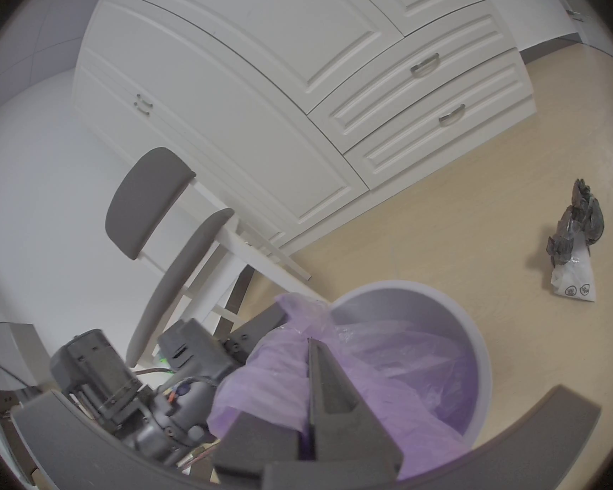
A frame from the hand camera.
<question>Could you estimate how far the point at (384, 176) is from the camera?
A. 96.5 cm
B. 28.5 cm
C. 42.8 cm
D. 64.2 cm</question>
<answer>D</answer>
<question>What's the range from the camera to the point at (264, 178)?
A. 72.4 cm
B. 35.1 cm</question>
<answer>A</answer>
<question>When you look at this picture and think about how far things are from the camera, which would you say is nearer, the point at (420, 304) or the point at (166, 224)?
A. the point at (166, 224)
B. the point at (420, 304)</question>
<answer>B</answer>
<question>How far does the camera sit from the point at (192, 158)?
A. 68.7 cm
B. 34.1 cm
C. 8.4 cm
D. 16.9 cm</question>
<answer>A</answer>
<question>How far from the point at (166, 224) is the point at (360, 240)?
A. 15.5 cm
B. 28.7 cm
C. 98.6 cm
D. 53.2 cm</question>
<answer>C</answer>
